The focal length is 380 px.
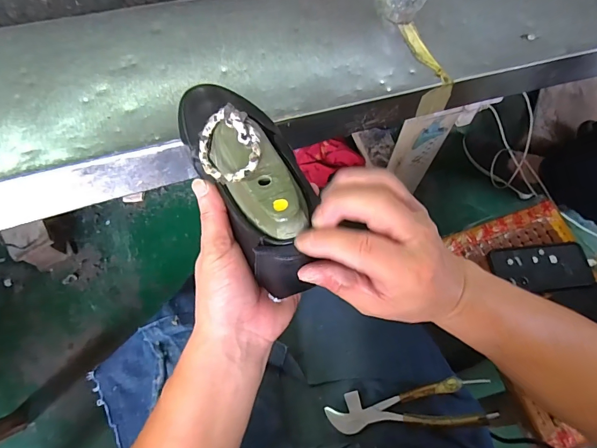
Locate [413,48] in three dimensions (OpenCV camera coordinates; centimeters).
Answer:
(15.2, -23.2, 48.9)

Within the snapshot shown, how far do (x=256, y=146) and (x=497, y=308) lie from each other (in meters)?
0.223

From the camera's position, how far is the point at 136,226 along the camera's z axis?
3.856 ft

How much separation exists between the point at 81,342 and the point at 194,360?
0.941m

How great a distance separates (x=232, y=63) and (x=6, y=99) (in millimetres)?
255

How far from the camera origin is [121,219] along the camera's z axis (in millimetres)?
1191

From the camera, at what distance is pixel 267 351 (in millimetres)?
306

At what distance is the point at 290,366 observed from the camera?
54.8cm

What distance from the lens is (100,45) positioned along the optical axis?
48.4 cm

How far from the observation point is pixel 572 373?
0.273m

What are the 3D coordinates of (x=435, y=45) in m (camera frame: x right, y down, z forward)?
(0.183, -0.237, 0.491)

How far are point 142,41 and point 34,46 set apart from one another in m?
0.121

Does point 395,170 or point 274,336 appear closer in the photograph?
point 274,336

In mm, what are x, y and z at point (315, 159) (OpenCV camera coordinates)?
(59, -211, 1242)

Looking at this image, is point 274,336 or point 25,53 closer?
point 274,336

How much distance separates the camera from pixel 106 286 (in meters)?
1.124

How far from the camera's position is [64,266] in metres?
1.137

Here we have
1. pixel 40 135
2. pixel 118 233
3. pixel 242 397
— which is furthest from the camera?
pixel 118 233

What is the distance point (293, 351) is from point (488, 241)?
38.5cm

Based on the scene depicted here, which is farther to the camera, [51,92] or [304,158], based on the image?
[304,158]

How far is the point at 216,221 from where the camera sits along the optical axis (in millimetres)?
301

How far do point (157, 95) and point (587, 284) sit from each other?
715 mm

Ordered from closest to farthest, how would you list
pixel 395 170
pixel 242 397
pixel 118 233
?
pixel 242 397 → pixel 395 170 → pixel 118 233
